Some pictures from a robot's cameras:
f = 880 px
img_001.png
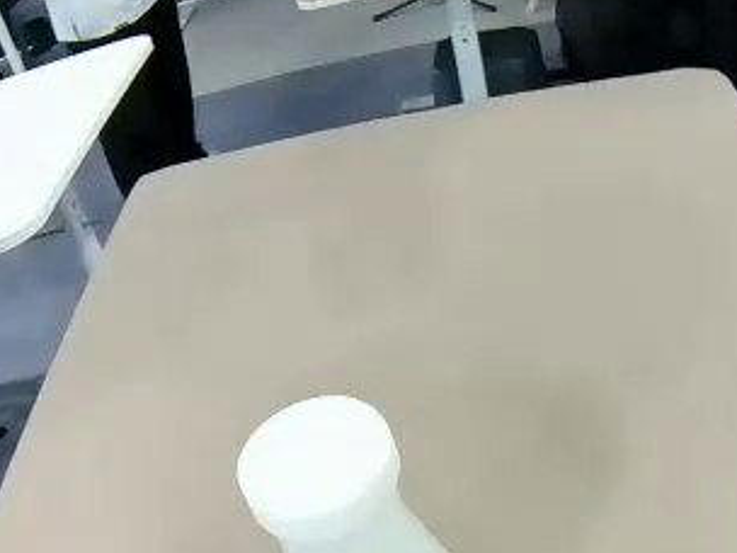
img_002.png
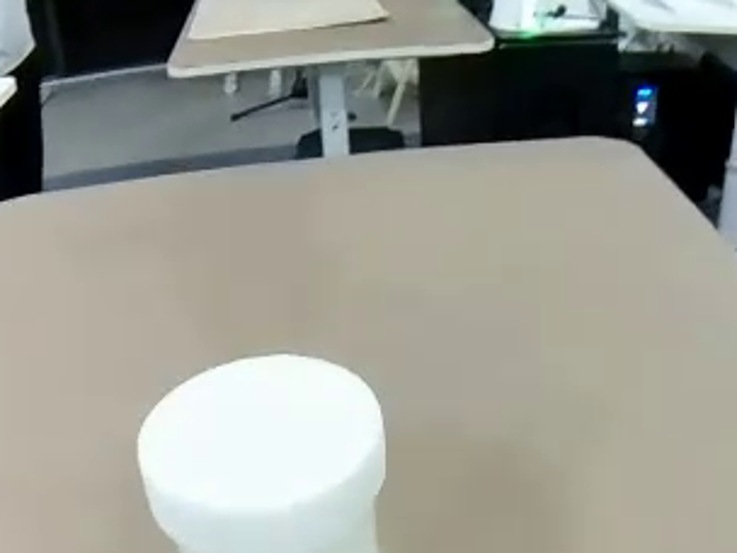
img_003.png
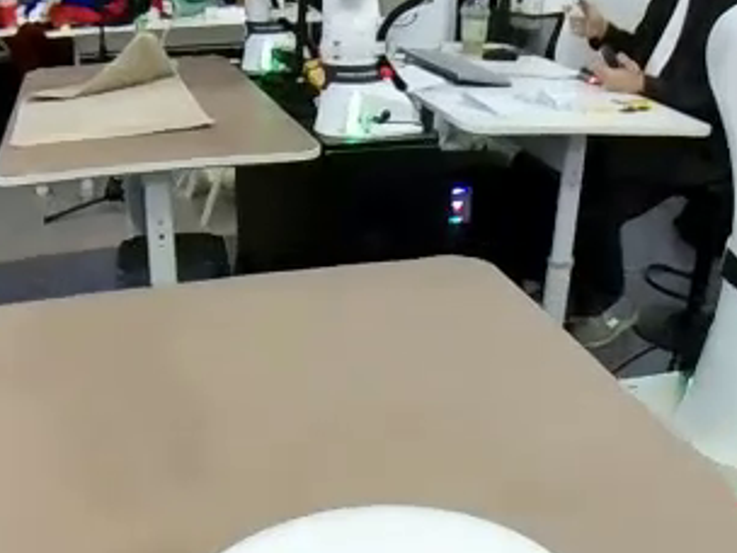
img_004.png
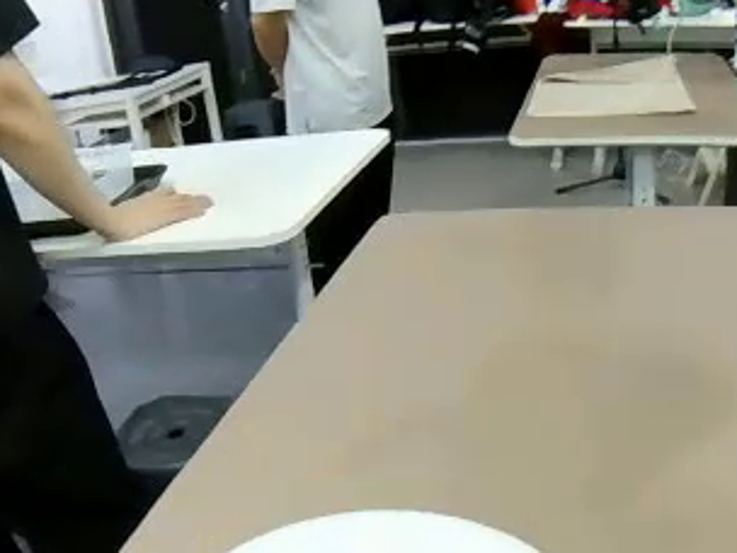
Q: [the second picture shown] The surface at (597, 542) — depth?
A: 36.3 cm
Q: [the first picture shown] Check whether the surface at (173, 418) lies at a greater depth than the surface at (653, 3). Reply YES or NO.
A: NO
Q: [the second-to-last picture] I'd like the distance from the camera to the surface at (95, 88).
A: 206.3 cm
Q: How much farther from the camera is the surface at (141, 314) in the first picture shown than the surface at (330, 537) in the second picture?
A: 52.3 cm
